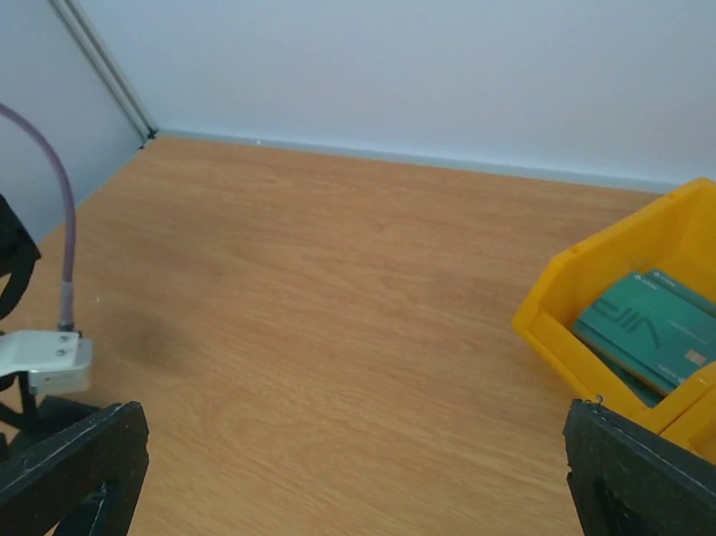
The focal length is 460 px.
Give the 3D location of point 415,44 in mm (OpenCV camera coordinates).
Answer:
(61, -238, 480)

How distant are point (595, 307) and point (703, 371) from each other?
0.355 feet

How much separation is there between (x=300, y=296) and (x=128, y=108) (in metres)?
0.568

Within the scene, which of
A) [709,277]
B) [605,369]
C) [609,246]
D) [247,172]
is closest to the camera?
[605,369]

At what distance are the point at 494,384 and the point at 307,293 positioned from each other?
204 mm

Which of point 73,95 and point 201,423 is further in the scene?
point 73,95

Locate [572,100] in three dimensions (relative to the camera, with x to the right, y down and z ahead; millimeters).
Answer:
(214, -167, 451)

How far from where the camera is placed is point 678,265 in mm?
382

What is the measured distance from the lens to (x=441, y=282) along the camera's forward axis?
17.19 inches

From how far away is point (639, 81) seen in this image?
0.410 meters

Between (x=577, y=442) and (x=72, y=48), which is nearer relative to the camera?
(x=577, y=442)

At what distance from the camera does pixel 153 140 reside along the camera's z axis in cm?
77.8

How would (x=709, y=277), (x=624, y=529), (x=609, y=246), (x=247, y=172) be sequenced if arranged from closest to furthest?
1. (x=624, y=529)
2. (x=609, y=246)
3. (x=709, y=277)
4. (x=247, y=172)

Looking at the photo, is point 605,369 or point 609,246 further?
point 609,246

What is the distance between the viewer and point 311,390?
15.49 inches

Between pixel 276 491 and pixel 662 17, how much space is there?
0.487 m

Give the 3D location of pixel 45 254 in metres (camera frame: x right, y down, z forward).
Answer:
(-0.440, -0.019, 0.626)

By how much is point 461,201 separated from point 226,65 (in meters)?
0.386

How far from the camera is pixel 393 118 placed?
56.7cm

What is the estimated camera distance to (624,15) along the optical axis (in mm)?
377

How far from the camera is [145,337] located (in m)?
0.480

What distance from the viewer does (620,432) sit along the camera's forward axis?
0.076 meters

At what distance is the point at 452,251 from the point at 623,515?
38.6 cm
